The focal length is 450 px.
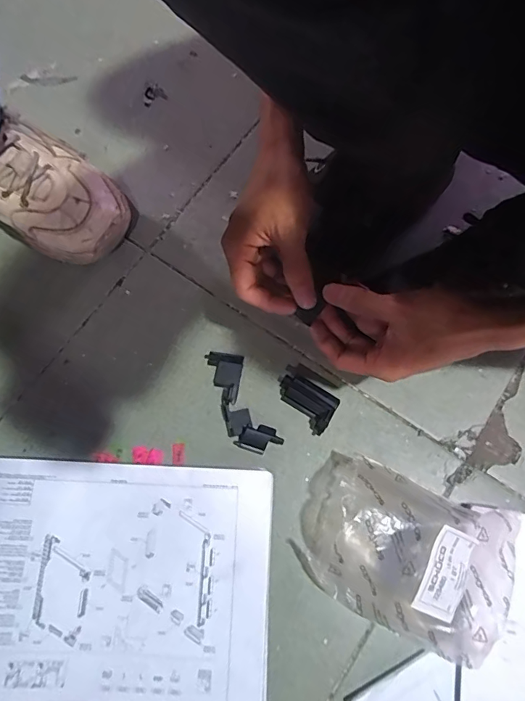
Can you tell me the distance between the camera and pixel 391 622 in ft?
1.174

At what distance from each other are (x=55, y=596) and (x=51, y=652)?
41 mm

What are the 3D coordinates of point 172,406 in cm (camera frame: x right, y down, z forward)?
(-9.0, 5.6, 45.6)

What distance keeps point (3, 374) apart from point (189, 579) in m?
0.279

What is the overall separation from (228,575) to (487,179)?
19.91 inches

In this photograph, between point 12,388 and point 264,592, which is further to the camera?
point 12,388

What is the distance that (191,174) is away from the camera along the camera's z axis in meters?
0.538

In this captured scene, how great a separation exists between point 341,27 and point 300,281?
18.7 centimetres

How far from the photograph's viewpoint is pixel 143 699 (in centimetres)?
35.9

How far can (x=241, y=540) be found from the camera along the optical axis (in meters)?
0.397

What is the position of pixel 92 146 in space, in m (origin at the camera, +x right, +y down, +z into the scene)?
(-0.206, -0.247, 0.549)

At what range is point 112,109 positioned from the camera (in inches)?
22.26

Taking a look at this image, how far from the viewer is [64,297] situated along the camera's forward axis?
1.615 ft

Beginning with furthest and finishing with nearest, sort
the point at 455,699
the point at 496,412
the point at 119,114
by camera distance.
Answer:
the point at 119,114 → the point at 496,412 → the point at 455,699

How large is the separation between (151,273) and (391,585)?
1.246 ft

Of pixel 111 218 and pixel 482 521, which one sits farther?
pixel 111 218

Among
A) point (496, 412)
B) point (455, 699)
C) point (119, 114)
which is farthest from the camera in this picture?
point (119, 114)

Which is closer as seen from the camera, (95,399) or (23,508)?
(23,508)

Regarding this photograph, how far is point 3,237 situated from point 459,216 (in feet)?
1.734

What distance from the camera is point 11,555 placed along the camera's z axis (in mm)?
382

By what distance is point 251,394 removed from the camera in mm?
456

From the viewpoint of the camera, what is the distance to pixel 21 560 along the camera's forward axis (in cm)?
38.2

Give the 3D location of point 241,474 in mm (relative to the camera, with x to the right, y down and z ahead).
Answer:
(-19, 114, 414)
